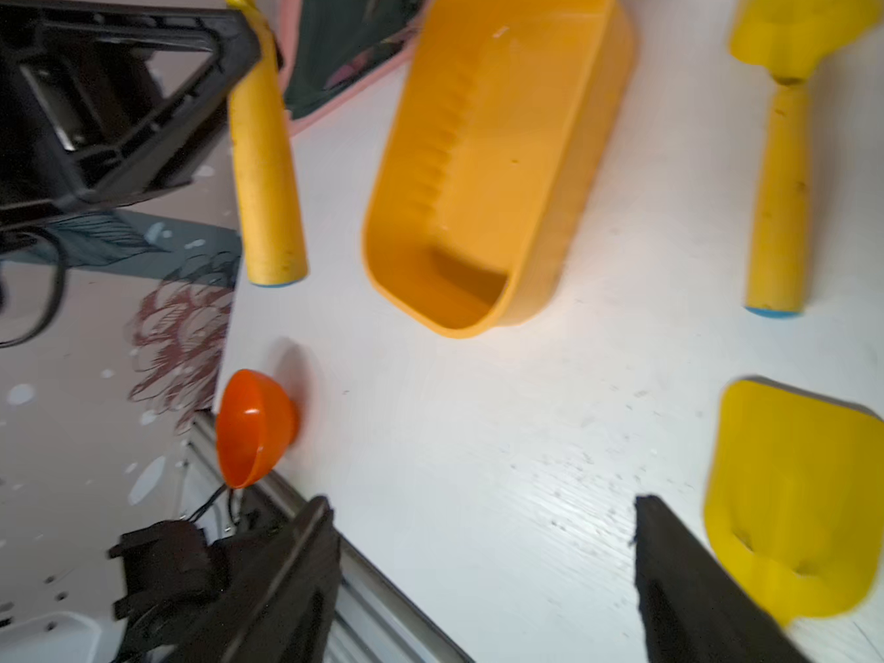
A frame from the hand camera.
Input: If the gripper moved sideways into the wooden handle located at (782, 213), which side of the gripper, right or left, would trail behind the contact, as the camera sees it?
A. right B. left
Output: B
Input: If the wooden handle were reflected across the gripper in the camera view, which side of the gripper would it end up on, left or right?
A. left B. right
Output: A
